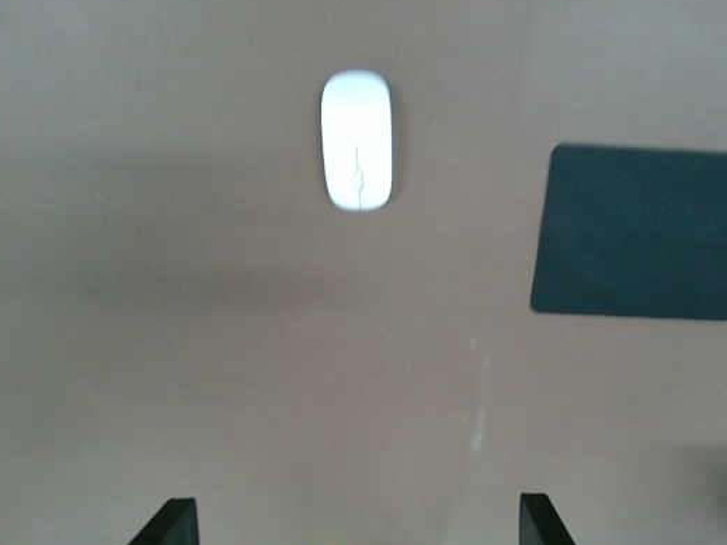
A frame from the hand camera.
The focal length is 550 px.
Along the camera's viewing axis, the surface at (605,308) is 20.3 in out.
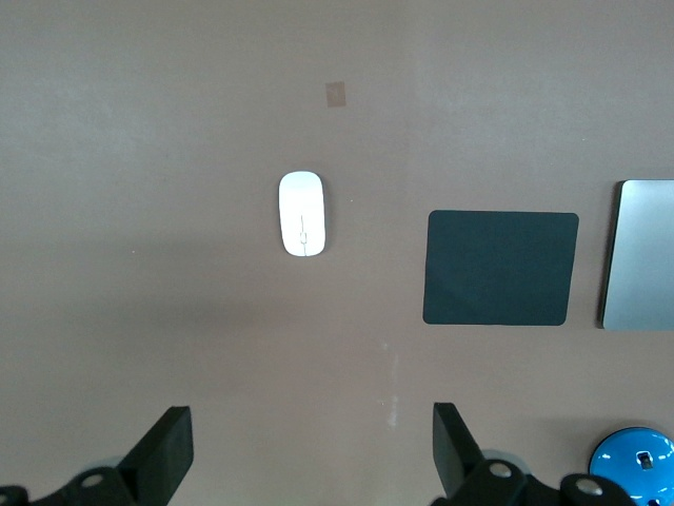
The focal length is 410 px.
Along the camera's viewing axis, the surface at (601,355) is 23.3 in out.
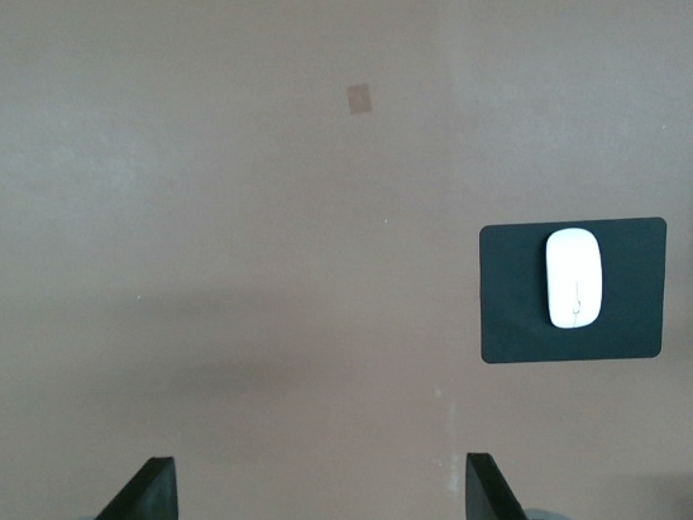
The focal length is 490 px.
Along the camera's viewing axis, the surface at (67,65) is 21.9 in out.
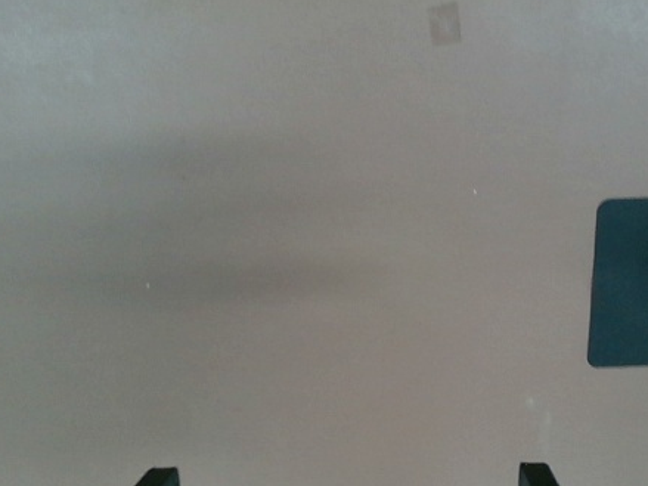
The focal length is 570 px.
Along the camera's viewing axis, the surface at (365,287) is 20.2 in out.
